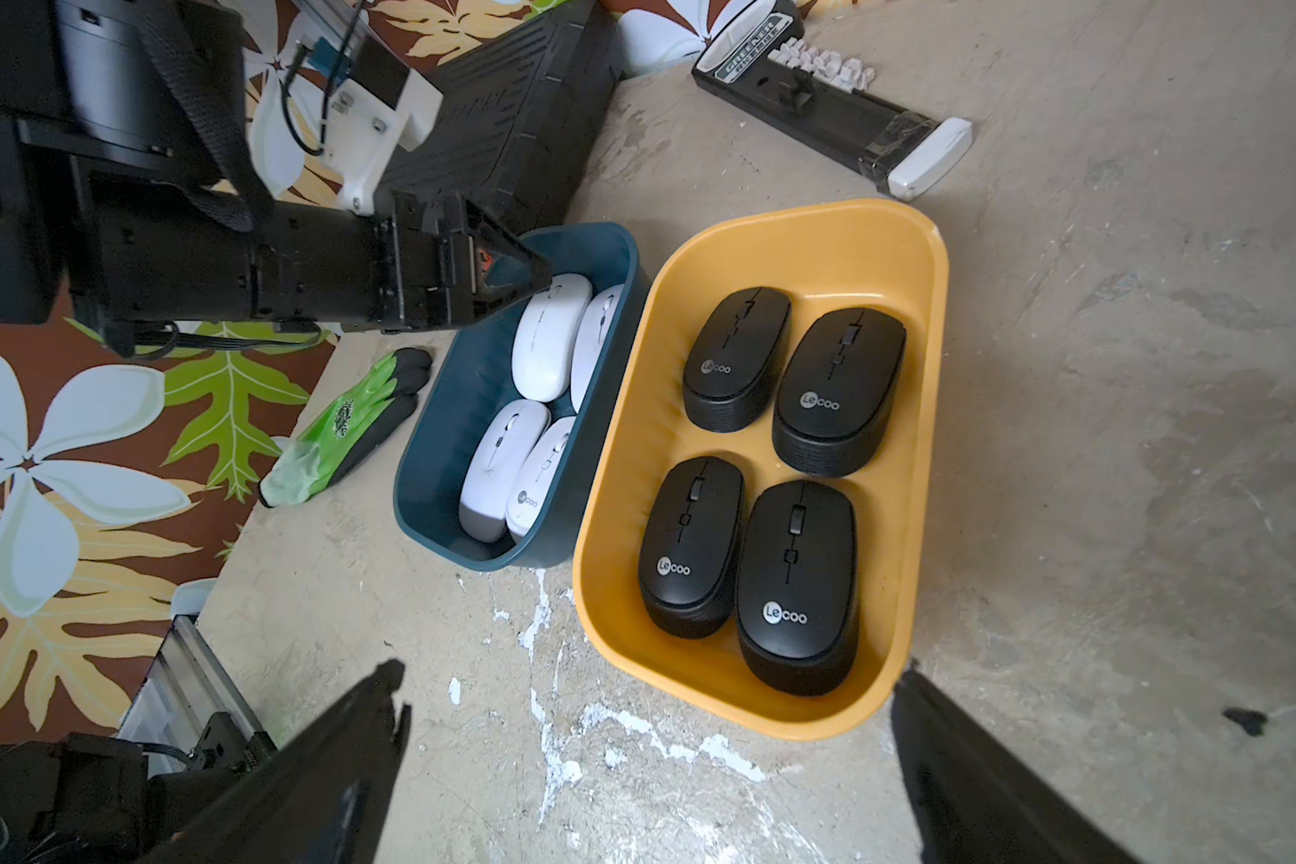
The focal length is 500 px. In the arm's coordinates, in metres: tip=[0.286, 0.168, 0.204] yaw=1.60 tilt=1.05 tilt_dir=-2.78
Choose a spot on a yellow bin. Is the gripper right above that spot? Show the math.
Yellow bin: at (797, 235)
Spot straight below the gripper: (812, 708)
Gap right in the image ≈ 0.030 m (measured parallel to the ground, though from here the point appears left of the landing spot)
Gap up in the image ≈ 0.228 m
Image right, in the arm's axes = (cos(yaw), sin(yaw)) = (cos(1.60), sin(1.60)) = (-0.029, 1.000)
Image up, in the arm's axes = (-sin(yaw), cos(yaw)) = (-1.000, -0.029)
Move = gap right × image right + gap up × image up = 0.030 × (-0.029, 1.000) + 0.228 × (-1.000, -0.029) = (-0.229, 0.023) m
New position = tip + move = (0.286, 0.168) + (-0.229, 0.023) = (0.057, 0.191) m
Length of the move = √((-0.229)² + 0.023²) = 0.230 m
Lined up (within 0.02 m)? 0.230 ≥ 0.02, so no
